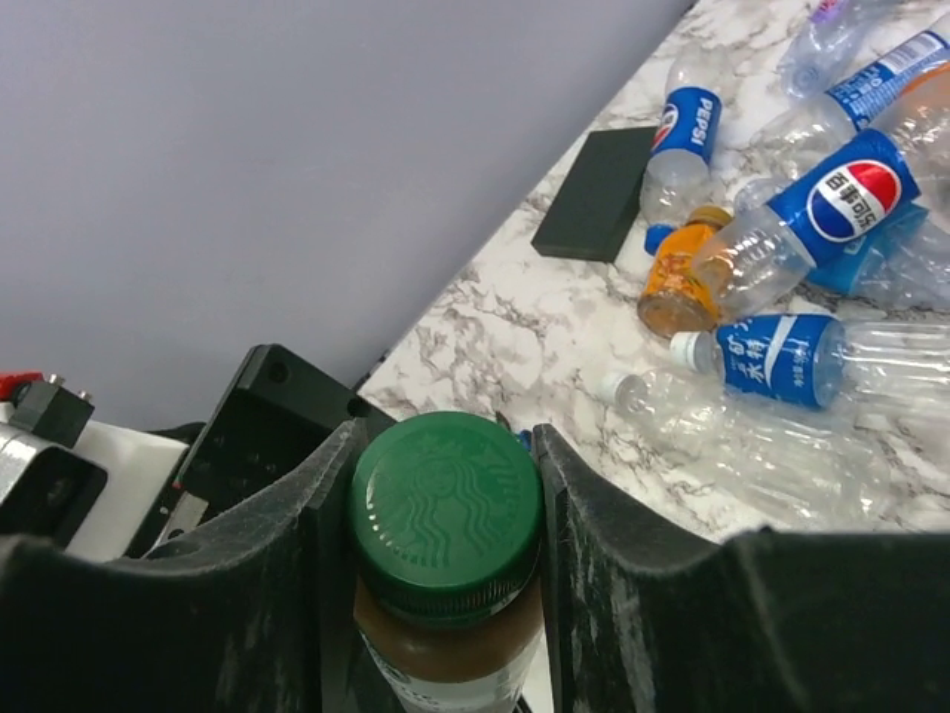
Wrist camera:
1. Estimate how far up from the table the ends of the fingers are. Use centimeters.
I'd estimate 32.8 cm.
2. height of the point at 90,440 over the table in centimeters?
Its height is 36.9 cm.
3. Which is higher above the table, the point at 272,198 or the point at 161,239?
The point at 161,239 is higher.
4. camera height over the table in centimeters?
It's 43.5 cm up.
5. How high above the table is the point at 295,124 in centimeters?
It's 24.9 cm up.
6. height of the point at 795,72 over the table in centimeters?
It's 3.2 cm up.
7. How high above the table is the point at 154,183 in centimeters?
It's 31.5 cm up.
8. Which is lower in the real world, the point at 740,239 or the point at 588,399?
It's the point at 588,399.
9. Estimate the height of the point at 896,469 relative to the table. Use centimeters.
Its height is 0.0 cm.
